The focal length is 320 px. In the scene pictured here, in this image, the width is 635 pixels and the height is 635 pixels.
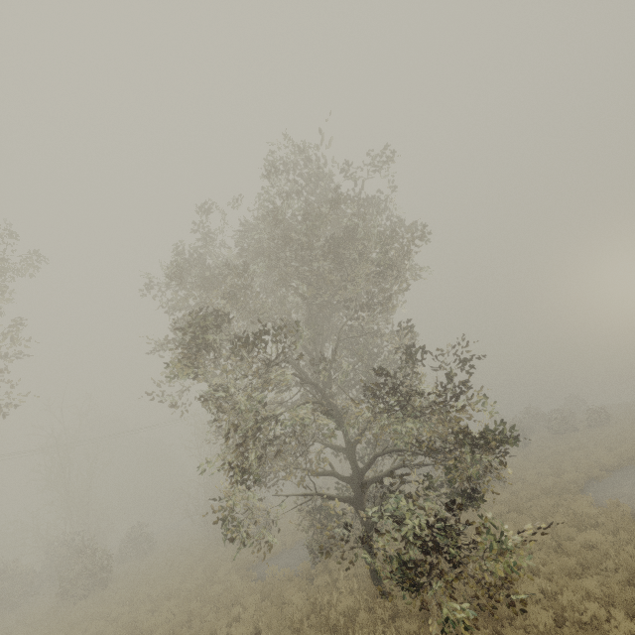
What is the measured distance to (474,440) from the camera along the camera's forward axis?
832cm

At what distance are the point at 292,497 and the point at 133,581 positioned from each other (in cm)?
2053

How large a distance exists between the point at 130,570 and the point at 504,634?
85.7ft

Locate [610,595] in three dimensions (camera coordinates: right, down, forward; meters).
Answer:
(6.85, 6.50, 7.41)

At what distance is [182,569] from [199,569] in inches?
90.6

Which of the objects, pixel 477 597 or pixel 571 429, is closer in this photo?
pixel 477 597

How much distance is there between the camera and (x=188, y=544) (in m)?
26.8

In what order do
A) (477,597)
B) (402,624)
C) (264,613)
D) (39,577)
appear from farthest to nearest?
1. (39,577)
2. (264,613)
3. (402,624)
4. (477,597)

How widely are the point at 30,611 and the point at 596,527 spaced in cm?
3057

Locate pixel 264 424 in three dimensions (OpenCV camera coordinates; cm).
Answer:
(-141, 284, 845)

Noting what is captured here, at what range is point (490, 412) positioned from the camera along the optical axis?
827cm

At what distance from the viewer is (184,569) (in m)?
19.9

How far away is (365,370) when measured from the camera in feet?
47.1

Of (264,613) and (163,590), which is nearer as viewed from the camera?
(264,613)

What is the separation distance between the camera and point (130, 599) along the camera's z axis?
16.2m

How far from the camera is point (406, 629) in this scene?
26.5 ft

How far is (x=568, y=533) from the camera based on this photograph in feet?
36.7

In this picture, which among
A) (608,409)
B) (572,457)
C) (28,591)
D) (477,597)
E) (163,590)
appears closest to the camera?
(477,597)

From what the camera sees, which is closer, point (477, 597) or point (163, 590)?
point (477, 597)
